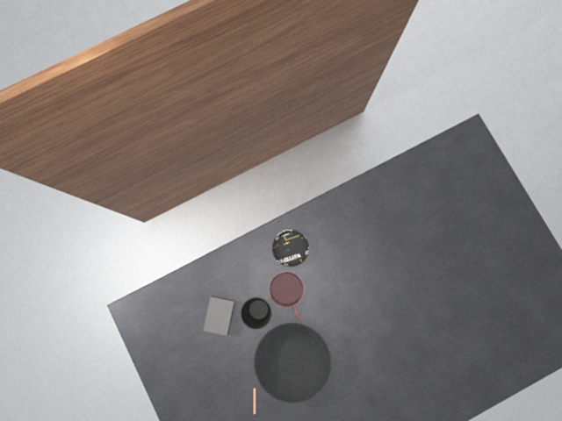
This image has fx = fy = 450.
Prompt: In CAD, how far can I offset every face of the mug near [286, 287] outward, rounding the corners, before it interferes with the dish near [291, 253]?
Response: approx. 1.4 centimetres

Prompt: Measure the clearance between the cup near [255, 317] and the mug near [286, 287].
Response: approx. 1.0 centimetres

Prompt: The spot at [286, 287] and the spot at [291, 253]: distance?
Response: approx. 8.2 centimetres

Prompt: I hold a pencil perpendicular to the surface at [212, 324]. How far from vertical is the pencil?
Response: approx. 0 deg

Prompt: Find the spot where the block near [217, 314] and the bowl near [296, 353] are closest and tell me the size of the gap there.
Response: approx. 7.6 centimetres

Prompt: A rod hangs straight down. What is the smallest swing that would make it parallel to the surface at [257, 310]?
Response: approx. 90 deg

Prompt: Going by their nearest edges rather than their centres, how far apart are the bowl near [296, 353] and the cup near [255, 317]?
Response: approx. 2.0 centimetres

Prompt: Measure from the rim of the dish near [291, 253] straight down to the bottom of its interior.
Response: approx. 1.6 centimetres

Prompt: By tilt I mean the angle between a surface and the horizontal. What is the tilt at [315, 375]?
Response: approx. 45 deg

